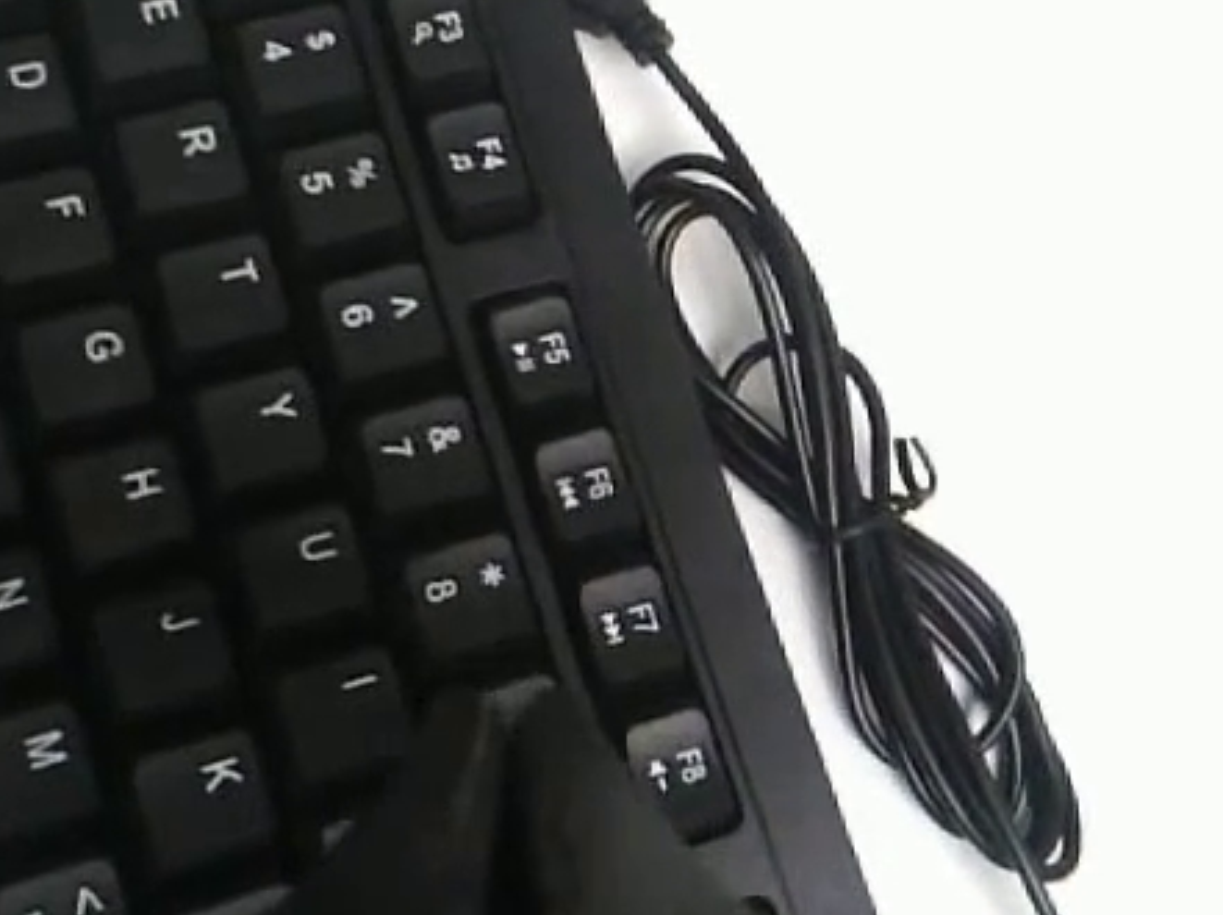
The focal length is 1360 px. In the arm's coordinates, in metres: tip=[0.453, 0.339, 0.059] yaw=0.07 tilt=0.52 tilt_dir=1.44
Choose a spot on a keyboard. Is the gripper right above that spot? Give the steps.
Keyboard: pixel (103, 345)
Spot straight below the gripper: (450, 819)
Gap right in the picture ≈ -0.045 m
Gap up in the picture ≈ 0.057 m
Picture right, in the arm's axes = (cos(yaw), sin(yaw)) = (cos(0.07), sin(0.07)) = (0.998, 0.070)
Picture up, in the arm's axes = (-sin(yaw), cos(yaw)) = (-0.070, 0.998)
Move = gap right × picture right + gap up × picture up = -0.045 × (0.998, 0.070) + 0.057 × (-0.070, 0.998) = (-0.049, 0.054) m
Target = tip + move = (0.453, 0.339) + (-0.049, 0.054) = (0.404, 0.393) m
Distance to move = √((-0.049)² + 0.054²) = 0.073 m
Lined up (within 0.02 m)? 0.073 ≥ 0.02, so no
